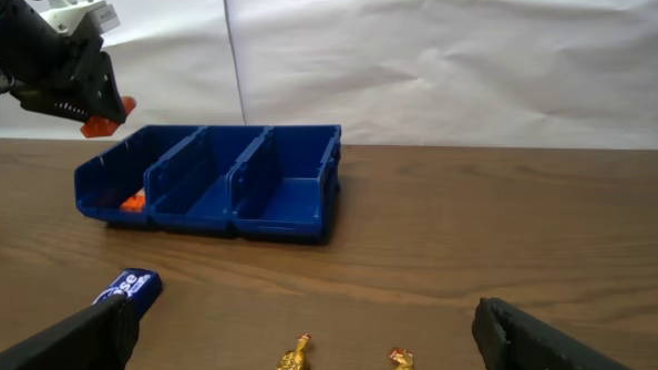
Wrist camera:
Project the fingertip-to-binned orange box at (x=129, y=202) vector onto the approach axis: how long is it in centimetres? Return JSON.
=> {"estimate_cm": 30.6}
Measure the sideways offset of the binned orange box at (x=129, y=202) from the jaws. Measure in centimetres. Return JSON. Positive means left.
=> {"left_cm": 22.8}
